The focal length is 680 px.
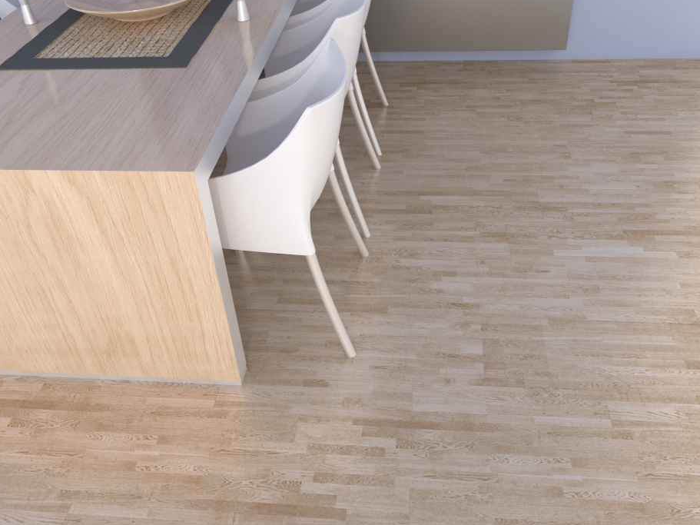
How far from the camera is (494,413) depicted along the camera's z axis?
1.85 m

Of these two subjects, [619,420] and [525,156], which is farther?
[525,156]

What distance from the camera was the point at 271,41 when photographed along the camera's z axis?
2217 millimetres

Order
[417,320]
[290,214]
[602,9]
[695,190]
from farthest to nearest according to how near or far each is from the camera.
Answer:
1. [602,9]
2. [695,190]
3. [417,320]
4. [290,214]

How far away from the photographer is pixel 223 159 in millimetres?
2988

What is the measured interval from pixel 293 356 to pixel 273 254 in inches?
20.2

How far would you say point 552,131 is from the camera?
3034mm

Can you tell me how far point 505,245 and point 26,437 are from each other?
1.63m

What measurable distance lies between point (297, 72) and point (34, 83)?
771 millimetres

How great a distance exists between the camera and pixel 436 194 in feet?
8.82

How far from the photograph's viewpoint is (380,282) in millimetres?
2292

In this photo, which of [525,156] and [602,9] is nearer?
[525,156]

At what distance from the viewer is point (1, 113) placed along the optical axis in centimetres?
181

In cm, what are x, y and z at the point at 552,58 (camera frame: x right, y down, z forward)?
(108, -109, 364)

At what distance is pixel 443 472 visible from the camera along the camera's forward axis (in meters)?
1.72

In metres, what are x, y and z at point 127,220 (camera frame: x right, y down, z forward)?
(-0.53, -0.10, 1.63)

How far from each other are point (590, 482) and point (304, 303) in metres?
1.01

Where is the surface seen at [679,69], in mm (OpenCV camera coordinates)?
(1683, -985, 3461)

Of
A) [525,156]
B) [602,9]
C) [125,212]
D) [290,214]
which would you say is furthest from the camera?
[602,9]

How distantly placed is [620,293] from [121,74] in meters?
1.67

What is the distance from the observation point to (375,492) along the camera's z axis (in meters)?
1.68

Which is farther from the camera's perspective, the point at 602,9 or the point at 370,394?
the point at 602,9

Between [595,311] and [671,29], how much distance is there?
210cm
